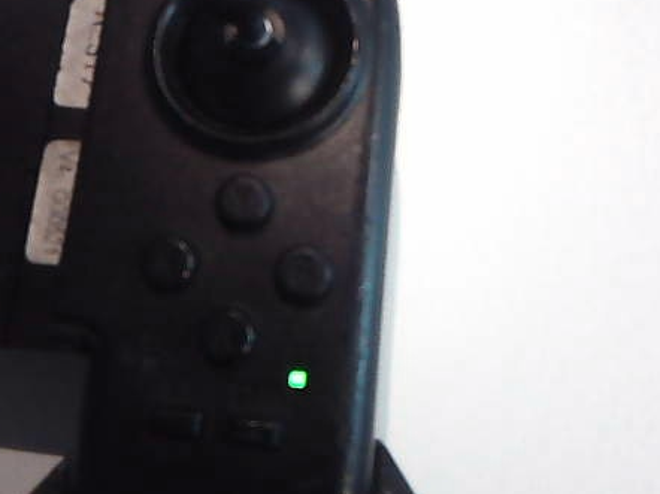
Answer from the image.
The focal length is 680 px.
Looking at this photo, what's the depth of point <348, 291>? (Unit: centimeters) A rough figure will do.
approximately 9 cm
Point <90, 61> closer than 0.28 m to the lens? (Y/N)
Y
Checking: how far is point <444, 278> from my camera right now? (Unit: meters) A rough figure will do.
approximately 0.13 m
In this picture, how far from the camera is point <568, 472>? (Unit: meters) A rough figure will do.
approximately 0.13 m
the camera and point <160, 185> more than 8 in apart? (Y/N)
N
